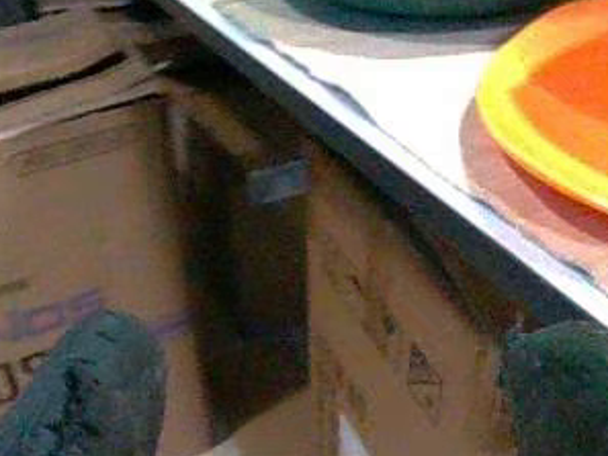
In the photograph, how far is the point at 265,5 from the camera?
1.453 ft

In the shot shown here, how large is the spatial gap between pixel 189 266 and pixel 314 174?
0.210 m

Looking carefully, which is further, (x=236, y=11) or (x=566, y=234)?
(x=236, y=11)

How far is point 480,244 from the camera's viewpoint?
0.256 meters

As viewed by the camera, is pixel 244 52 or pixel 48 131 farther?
pixel 48 131

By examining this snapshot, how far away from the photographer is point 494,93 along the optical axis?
31.0cm

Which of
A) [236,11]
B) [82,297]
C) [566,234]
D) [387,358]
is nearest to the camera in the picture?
[566,234]

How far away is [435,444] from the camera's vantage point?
1.874 ft

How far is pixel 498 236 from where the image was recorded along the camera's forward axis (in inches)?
9.89

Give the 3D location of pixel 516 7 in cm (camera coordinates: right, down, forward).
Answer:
(9.5, -9.9, 38.4)

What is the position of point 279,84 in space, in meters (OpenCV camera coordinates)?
(-0.011, -0.063, 0.372)

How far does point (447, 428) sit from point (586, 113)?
30.1 centimetres

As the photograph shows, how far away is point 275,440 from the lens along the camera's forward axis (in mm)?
980

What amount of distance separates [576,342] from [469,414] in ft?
1.468

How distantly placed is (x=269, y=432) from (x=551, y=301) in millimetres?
798

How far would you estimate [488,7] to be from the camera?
0.382 meters

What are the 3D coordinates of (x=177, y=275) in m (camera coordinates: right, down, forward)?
(-0.130, 0.049, 0.839)

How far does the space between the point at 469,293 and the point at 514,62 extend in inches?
7.54

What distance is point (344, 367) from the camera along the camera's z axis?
0.734 metres

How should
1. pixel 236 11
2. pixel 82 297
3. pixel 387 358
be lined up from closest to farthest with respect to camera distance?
1. pixel 236 11
2. pixel 387 358
3. pixel 82 297

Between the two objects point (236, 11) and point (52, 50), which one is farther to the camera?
point (52, 50)

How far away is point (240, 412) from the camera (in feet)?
3.356

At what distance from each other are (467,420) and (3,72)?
1.945ft
